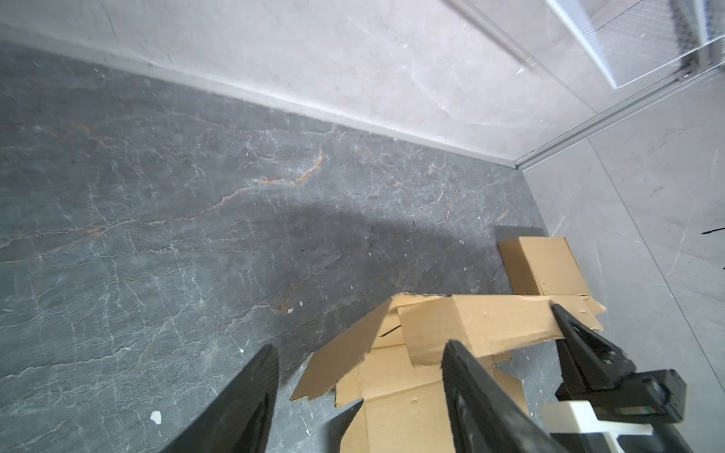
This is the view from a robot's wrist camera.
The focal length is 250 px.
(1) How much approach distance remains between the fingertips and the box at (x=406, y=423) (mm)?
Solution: Around 110 millimeters to go.
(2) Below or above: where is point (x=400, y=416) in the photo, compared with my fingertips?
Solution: Point (x=400, y=416) appears below the fingertips in the photo.
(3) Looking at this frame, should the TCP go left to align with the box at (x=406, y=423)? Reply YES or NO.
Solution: NO
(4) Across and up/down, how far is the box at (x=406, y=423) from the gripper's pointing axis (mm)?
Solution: It's 57 millimeters right and 270 millimeters down in the gripper's frame.
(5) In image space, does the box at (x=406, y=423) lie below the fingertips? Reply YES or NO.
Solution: YES.
